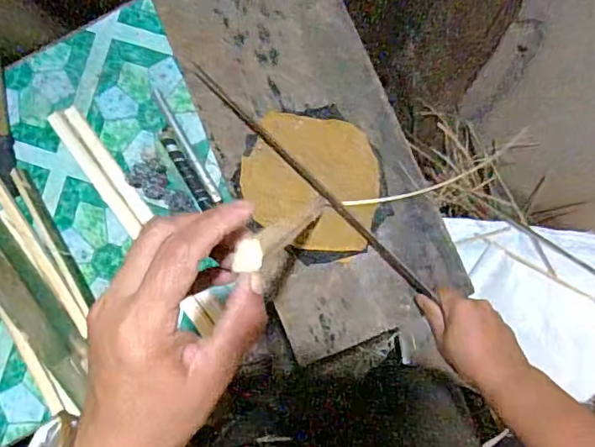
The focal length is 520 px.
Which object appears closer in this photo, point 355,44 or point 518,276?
point 355,44

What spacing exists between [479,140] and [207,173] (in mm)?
470

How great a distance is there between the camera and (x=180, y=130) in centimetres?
62.0

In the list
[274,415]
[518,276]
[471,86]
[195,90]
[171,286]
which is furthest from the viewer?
[518,276]

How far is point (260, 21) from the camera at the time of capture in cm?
62.9

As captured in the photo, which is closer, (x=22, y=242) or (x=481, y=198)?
(x=22, y=242)

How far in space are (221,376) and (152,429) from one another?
0.126ft

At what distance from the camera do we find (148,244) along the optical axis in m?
0.242

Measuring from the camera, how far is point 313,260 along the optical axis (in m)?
0.578

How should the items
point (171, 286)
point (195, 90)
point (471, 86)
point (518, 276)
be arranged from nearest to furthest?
point (171, 286), point (195, 90), point (471, 86), point (518, 276)

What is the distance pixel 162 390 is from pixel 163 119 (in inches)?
17.94

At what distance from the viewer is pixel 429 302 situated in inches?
21.16

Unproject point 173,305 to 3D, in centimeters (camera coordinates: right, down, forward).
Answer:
(-5.5, 3.7, 23.0)

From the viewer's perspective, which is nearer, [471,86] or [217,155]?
[217,155]

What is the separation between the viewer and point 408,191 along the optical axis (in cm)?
58.6

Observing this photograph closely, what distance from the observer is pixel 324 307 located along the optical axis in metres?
0.573

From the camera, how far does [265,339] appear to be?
1.860ft

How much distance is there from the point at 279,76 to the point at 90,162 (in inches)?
9.82

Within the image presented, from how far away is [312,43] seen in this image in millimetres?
624

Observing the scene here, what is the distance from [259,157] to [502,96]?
1.250ft

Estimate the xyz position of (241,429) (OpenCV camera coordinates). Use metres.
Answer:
(-0.059, 0.217, 0.542)

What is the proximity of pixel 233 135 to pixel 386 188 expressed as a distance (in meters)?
0.187

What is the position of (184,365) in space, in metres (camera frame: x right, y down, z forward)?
(-0.053, 0.067, 0.241)
